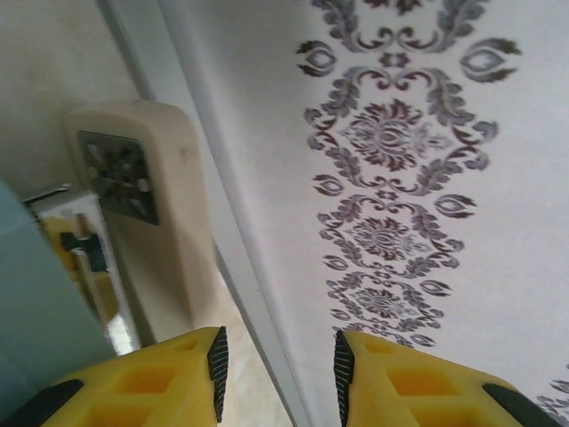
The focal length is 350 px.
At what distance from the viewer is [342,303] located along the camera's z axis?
237 mm

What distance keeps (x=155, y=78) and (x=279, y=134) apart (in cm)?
5.8

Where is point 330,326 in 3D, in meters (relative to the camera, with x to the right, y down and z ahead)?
(0.035, 0.086, 0.268)

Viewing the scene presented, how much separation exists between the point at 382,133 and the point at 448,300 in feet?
0.341

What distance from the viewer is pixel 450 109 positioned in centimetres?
12.1

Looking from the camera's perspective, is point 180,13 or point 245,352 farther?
point 245,352

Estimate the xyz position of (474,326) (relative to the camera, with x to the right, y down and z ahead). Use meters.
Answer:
(0.104, 0.061, 0.191)

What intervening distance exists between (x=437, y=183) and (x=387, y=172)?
0.80 inches

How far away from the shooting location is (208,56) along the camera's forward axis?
0.138 metres

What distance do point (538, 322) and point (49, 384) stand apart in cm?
19.5

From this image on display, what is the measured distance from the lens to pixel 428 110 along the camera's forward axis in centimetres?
12.4

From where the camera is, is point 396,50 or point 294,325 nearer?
point 396,50

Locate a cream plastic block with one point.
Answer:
(150,205)

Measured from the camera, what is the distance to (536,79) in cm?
10.4

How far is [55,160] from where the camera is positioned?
93 mm

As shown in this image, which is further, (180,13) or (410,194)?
(410,194)

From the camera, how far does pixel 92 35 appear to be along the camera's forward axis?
95 mm

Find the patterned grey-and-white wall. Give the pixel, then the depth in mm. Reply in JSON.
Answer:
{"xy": [401, 178], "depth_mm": 148}

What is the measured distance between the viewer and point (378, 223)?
0.172m
